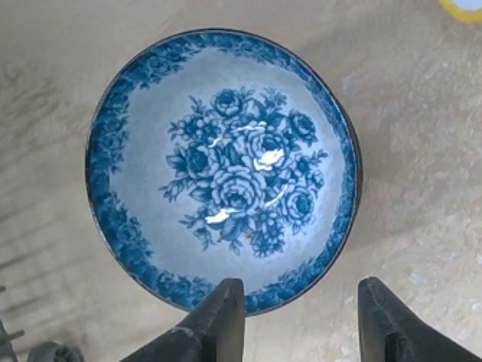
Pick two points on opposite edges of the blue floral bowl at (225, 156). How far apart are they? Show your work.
Real span ≈ 11.8 cm
Opposite edges: (85, 161), (362, 180)
Span in pixels = √((362 − 85)² + (180 − 161)²) = 278 px
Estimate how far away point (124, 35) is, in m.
0.34
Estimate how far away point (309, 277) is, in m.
0.24
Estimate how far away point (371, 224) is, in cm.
32.6
